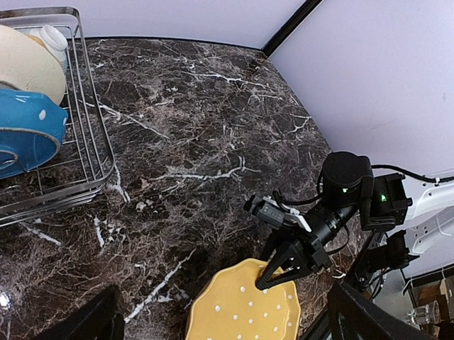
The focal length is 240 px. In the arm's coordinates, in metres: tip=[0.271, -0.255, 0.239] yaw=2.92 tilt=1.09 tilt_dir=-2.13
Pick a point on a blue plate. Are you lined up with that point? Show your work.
Blue plate: pixel (32, 120)
Going straight down, the gripper lands at: (128, 300)
Gap right in the image ~ -0.124 m
Gap up in the image ~ 0.101 m
Image right, in the arm's axes = (cos(yaw), sin(yaw)) = (cos(2.92), sin(2.92)) = (-0.976, 0.220)
Image up, in the arm's axes = (-sin(yaw), cos(yaw)) = (-0.220, -0.976)
Move = gap right * image right + gap up * image up = -0.124 * (-0.976, 0.220) + 0.101 * (-0.220, -0.976) = (0.099, -0.126) m
Goal = tip + move = (0.271, -0.255) + (0.099, -0.126) = (0.370, -0.381) m
Distance to move = sqrt(0.099**2 + (-0.126)**2) = 0.160 m
Lined up (within 0.02 m)? 0.160 >= 0.02, so no
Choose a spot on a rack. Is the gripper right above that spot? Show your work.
Rack: pixel (79, 169)
Going straight down, the gripper lands at: (128, 300)
Gap right in the image ~ -0.094 m
Gap up in the image ~ 0.159 m
Image right, in the arm's axes = (cos(yaw), sin(yaw)) = (cos(2.92), sin(2.92)) = (-0.976, 0.220)
Image up, in the arm's axes = (-sin(yaw), cos(yaw)) = (-0.220, -0.976)
Move = gap right * image right + gap up * image up = -0.094 * (-0.976, 0.220) + 0.159 * (-0.220, -0.976) = (0.057, -0.176) m
Goal = tip + move = (0.271, -0.255) + (0.057, -0.176) = (0.328, -0.431) m
Distance to move = sqrt(0.057**2 + (-0.176)**2) = 0.185 m
Lined up (within 0.02 m)? 0.185 >= 0.02, so no
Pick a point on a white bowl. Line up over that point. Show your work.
White bowl: pixel (29, 69)
Going straight down, the gripper lands at: (128, 300)
Gap right in the image ~ -0.155 m
Gap up in the image ~ 0.152 m
Image right, in the arm's axes = (cos(yaw), sin(yaw)) = (cos(2.92), sin(2.92)) = (-0.976, 0.220)
Image up, in the arm's axes = (-sin(yaw), cos(yaw)) = (-0.220, -0.976)
Move = gap right * image right + gap up * image up = -0.155 * (-0.976, 0.220) + 0.152 * (-0.220, -0.976) = (0.118, -0.182) m
Goal = tip + move = (0.271, -0.255) + (0.118, -0.182) = (0.389, -0.437) m
Distance to move = sqrt(0.118**2 + (-0.182)**2) = 0.217 m
Lined up to begin with (within 0.02 m)? 0.217 >= 0.02, so no
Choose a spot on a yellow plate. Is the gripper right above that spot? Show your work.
Yellow plate: pixel (230, 309)
Going straight down, the gripper lands at: (128, 300)
Gap right in the image ~ 0.133 m
Gap up in the image ~ -0.006 m
Image right, in the arm's axes = (cos(yaw), sin(yaw)) = (cos(2.92), sin(2.92)) = (-0.976, 0.220)
Image up, in the arm's axes = (-sin(yaw), cos(yaw)) = (-0.220, -0.976)
Move = gap right * image right + gap up * image up = 0.133 * (-0.976, 0.220) + (-0.006) * (-0.220, -0.976) = (-0.128, 0.035) m
Goal = tip + move = (0.271, -0.255) + (-0.128, 0.035) = (0.143, -0.220) m
Distance to move = sqrt((-0.128)**2 + 0.035**2) = 0.133 m
Lined up (within 0.02 m)? 0.133 >= 0.02, so no
